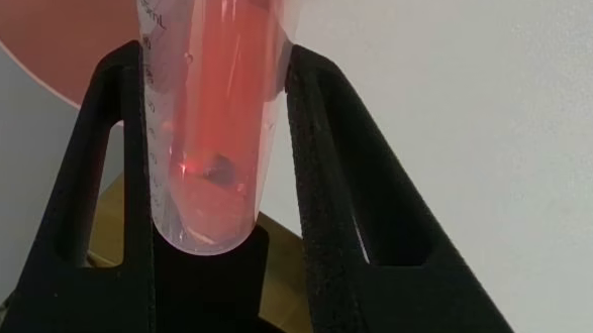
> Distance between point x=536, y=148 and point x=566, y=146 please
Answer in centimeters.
1.1 centimetres
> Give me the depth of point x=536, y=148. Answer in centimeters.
28.0 centimetres
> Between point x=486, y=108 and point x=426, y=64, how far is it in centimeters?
2.9 centimetres
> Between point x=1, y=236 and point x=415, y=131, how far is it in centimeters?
47.1 centimetres
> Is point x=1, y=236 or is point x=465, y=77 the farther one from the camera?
point x=1, y=236
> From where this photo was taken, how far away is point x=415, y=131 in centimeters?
30.0 centimetres
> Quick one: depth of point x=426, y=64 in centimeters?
27.4 centimetres
